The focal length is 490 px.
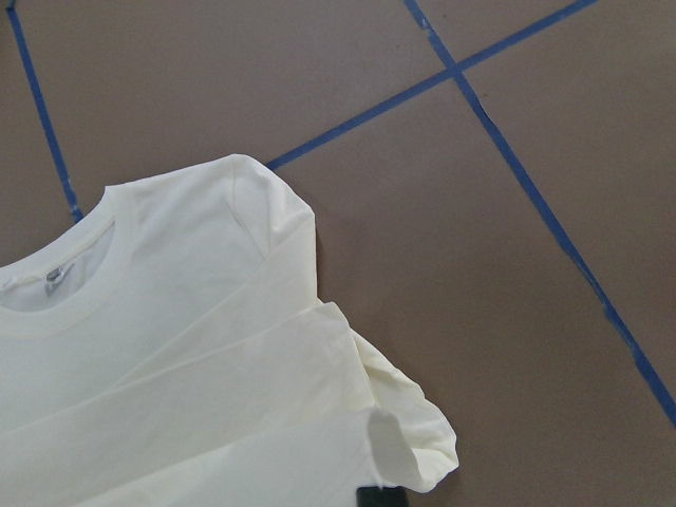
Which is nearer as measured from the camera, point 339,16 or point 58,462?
point 58,462

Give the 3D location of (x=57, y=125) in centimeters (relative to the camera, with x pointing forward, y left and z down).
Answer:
(52.5, 30.3, -13.7)

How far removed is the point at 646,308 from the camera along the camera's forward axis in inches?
15.23

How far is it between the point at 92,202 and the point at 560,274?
0.446m

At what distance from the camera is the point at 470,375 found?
1.299 feet

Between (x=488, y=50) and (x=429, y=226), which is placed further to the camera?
(x=488, y=50)

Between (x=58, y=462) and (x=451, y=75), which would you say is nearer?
(x=58, y=462)

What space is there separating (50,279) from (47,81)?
23.8 cm

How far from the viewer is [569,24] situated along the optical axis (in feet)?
1.500

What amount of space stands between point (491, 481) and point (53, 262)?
430 millimetres

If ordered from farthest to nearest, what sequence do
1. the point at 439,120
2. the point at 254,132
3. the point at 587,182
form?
the point at 254,132 → the point at 439,120 → the point at 587,182

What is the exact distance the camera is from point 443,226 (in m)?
0.430

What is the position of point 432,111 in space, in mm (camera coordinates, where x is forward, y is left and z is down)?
(458, -87, -132)

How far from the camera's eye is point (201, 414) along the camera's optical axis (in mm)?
390

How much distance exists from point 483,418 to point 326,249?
0.628ft

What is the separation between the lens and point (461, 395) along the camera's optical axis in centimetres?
39.3

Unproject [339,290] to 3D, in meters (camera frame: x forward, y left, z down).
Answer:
(0.430, 0.000, 0.034)

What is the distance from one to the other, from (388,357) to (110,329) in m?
0.248

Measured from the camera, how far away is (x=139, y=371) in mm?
414

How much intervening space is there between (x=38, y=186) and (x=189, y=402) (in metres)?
0.294

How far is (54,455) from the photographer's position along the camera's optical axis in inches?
15.69

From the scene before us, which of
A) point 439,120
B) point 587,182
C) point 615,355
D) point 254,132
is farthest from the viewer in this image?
point 254,132

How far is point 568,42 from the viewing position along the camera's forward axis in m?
0.453
